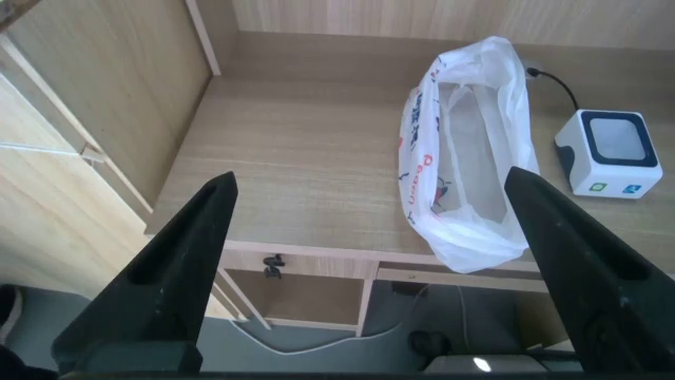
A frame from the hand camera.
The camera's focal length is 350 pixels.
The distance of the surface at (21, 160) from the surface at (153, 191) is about 15 cm.
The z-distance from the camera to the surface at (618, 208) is 49 cm.
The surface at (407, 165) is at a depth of 47 cm.
